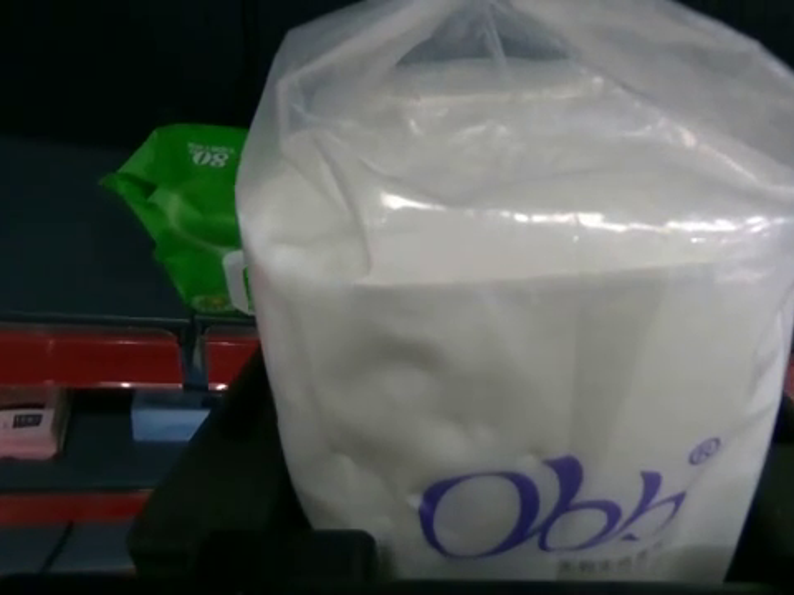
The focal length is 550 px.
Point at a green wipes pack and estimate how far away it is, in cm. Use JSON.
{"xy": [172, 180], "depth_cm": 25.5}
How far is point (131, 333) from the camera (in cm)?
32.2
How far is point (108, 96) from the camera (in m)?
0.421
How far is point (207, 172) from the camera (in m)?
0.262
